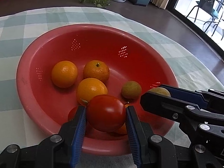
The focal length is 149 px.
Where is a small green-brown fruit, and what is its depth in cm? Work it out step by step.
Location: (131, 90)
Edges: (124, 83), (137, 99)
Apparent size = √((137 - 124)² + (99 - 83)²) = 21 px
Actual size ≈ 2.9 cm
Depth = focal length · actual size / apparent size = 149 · 2.9 / 21 = 20.6 cm
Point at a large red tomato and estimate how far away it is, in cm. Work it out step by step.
Location: (106, 113)
Edges: (86, 113), (125, 113)
Apparent size = 125 - 86 = 39 px
Actual size ≈ 3.0 cm
Depth = focal length · actual size / apparent size = 149 · 3.0 / 39 = 11.5 cm
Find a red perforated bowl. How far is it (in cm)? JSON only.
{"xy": [31, 87], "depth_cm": 13.1}
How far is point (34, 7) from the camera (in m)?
1.375
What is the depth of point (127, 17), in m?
1.640
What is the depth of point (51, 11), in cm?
35.8
